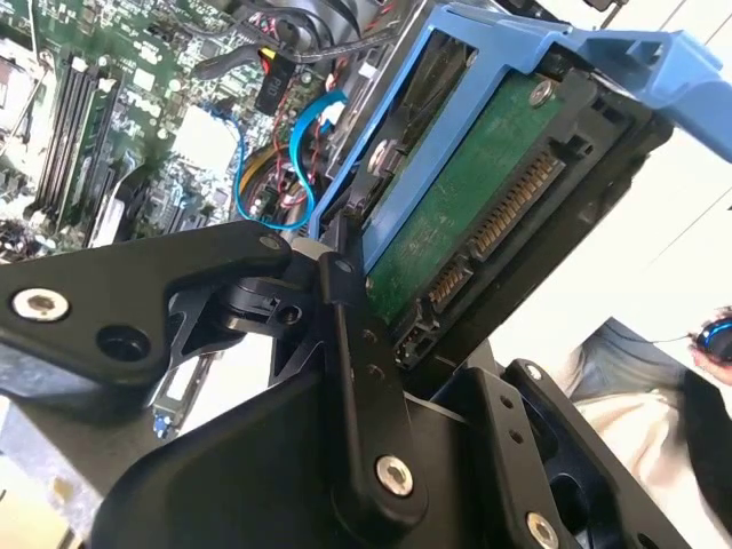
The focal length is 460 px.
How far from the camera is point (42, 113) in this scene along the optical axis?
1.176 feet

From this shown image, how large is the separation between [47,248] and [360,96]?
338mm

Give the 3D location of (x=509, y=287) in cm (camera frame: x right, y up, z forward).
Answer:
(3.2, -0.3, 10.0)

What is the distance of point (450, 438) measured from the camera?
0.09 meters

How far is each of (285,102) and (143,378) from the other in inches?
13.02

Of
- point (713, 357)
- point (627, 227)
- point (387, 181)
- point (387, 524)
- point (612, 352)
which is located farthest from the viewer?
point (612, 352)

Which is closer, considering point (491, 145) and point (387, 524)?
point (387, 524)

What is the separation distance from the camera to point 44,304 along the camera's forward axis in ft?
0.21

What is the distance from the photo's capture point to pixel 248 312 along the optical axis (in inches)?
4.18

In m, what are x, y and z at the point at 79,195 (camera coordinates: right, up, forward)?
(-0.240, 0.065, 0.378)

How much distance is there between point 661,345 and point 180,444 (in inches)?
30.06

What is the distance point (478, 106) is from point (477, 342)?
59mm

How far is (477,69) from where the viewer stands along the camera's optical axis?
12.3cm

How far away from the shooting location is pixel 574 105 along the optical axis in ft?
0.28

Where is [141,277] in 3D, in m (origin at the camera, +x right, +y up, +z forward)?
(-0.039, -0.001, 0.079)

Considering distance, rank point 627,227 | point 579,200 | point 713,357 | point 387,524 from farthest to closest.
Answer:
point 713,357 → point 627,227 → point 579,200 → point 387,524

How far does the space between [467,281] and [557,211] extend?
0.082ft

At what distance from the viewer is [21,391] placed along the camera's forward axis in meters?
0.06

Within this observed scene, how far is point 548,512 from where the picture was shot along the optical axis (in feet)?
0.25

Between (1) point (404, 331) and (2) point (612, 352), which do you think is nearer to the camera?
(1) point (404, 331)

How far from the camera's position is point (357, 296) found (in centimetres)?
10.7

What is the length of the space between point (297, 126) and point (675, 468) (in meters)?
0.86

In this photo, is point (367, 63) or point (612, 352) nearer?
point (367, 63)
